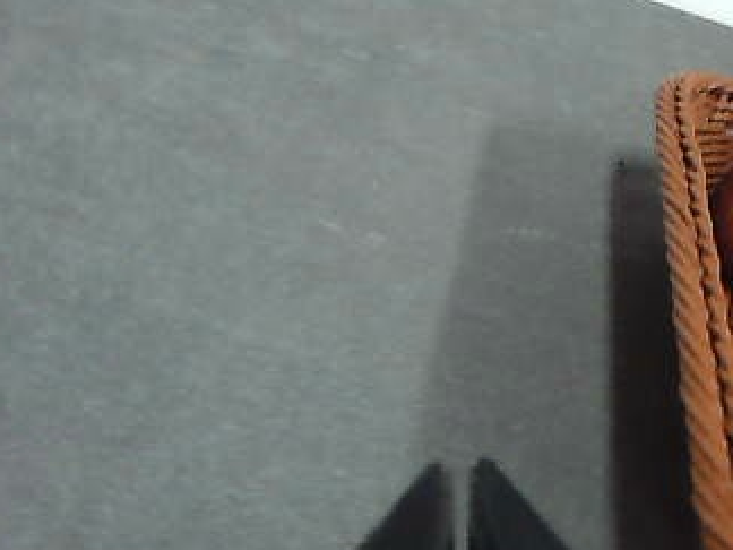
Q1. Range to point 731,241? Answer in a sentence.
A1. The distance between the camera and point 731,241 comes out to 36.5 cm.

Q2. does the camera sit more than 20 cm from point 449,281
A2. Yes

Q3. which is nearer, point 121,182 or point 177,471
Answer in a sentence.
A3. The nearer to the camera, of point 121,182 and point 177,471, is point 177,471.

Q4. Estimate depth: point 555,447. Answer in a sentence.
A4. As far as I can tell, point 555,447 is 30.4 cm from the camera.

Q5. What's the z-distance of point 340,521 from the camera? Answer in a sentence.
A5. The camera is separated from point 340,521 by 26.4 cm.

